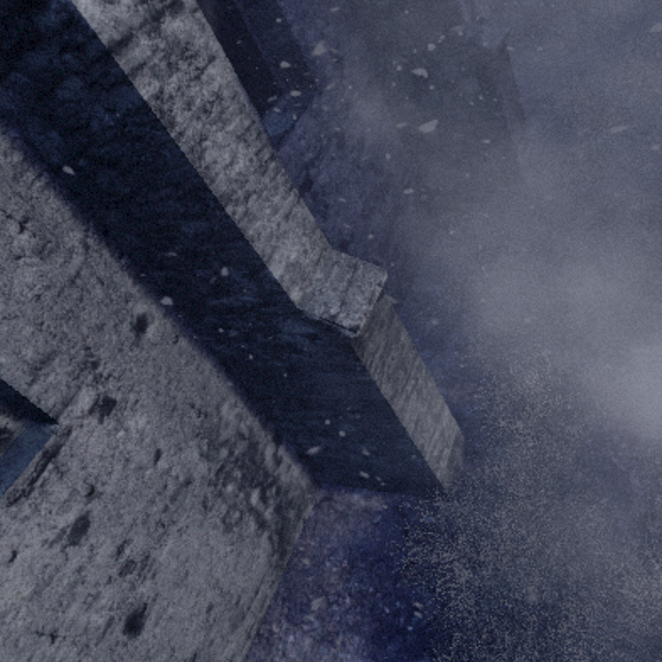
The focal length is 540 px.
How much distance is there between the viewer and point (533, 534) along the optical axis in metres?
3.87

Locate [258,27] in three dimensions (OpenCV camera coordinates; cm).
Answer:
(-72, -295, 562)

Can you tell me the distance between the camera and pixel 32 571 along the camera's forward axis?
313 centimetres

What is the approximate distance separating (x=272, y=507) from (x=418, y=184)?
4894 mm

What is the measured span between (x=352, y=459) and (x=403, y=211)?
372 cm

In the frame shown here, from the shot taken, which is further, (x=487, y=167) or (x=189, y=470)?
(x=487, y=167)

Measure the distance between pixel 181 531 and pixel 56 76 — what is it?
3071 millimetres

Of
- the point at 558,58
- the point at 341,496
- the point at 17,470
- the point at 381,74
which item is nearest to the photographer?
the point at 17,470

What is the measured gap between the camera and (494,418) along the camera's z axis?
5001mm

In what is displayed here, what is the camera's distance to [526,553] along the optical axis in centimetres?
368

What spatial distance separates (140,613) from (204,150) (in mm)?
3151

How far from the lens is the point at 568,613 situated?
328 cm

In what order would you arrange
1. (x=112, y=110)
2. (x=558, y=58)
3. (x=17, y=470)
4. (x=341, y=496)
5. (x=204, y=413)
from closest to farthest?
(x=112, y=110), (x=17, y=470), (x=204, y=413), (x=341, y=496), (x=558, y=58)

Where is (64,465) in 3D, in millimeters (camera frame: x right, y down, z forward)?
(-1690, 867, 3346)

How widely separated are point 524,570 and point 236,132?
351 centimetres

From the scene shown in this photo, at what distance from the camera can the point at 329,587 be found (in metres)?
4.62

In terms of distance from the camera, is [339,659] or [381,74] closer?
[339,659]

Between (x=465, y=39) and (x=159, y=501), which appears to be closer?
(x=159, y=501)

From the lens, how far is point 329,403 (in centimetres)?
427

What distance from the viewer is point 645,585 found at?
348 cm

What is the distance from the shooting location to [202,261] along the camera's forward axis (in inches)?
140

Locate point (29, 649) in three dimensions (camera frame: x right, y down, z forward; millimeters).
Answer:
(-1818, 1925, 3070)

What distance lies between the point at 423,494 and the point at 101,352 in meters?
2.99
